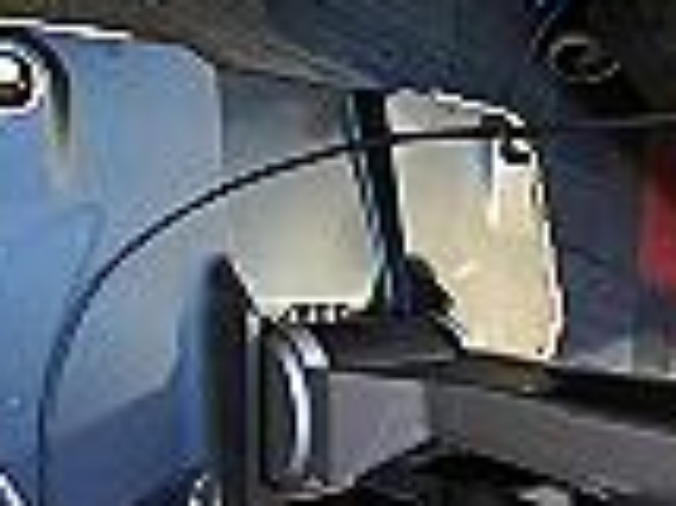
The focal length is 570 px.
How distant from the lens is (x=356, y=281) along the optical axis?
1.933 ft

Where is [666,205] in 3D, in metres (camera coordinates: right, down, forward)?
(0.776, -0.112, 1.424)

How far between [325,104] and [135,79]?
0.760 ft

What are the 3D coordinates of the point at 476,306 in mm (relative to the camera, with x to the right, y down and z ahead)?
(151, 59, 641)

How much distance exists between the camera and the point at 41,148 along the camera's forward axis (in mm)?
409

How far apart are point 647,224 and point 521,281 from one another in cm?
85.0

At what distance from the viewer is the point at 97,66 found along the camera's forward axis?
1.471 feet

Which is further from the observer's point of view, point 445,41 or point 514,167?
point 445,41

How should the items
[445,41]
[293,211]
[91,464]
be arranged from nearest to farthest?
1. [91,464]
2. [293,211]
3. [445,41]

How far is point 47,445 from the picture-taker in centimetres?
37.6

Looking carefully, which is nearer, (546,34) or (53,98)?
(53,98)

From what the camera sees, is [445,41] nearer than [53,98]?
No

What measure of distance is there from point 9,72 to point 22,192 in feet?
0.296

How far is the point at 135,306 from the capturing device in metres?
0.428

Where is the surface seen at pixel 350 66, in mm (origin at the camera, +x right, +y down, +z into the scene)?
(19, -309, 946)

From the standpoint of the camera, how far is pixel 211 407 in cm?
43.7

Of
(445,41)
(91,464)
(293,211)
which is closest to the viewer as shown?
(91,464)

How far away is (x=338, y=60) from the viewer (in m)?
0.929

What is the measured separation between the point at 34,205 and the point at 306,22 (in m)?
0.618

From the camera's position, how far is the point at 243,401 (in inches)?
16.87

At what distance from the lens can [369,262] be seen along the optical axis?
0.606 meters

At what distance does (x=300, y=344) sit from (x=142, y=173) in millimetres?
191

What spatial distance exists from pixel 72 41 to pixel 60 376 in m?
0.266
